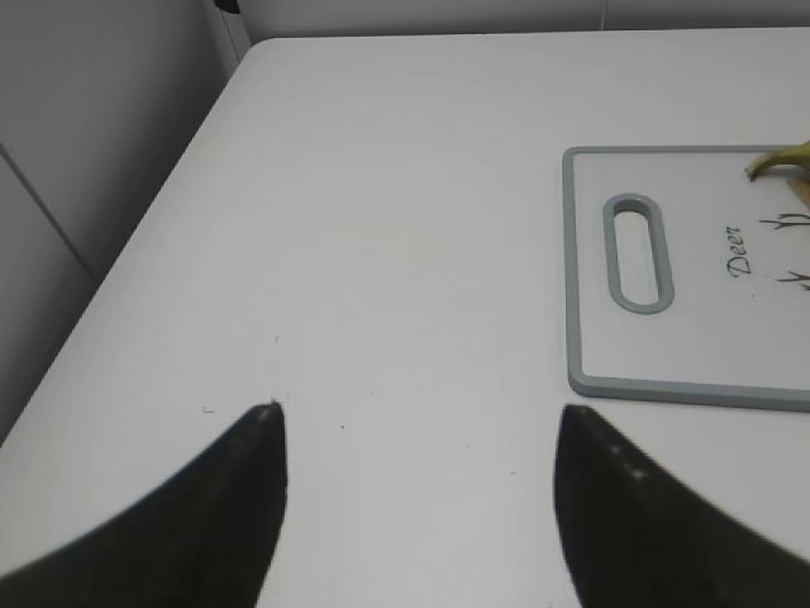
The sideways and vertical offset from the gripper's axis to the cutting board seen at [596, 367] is 112 mm right and 110 mm down.
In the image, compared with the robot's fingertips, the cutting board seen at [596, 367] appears higher.
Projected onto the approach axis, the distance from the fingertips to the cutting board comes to 242 mm.
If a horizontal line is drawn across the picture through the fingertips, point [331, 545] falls below it.
